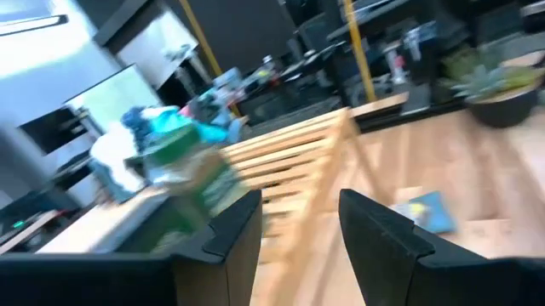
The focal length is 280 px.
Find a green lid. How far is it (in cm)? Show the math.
Position in the image: (173, 145)
Opposite edges: (149, 160), (196, 131)
Size in the image = sqrt((196 - 149)^2 + (160 - 131)^2) = 55 px
Real size ≈ 4.0 cm
Depth = focal length * real size / size in the image = 280 * 4.0 / 55 = 20.4 cm
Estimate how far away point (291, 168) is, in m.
0.33
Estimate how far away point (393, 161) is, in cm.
54.5
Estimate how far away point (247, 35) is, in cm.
294.1
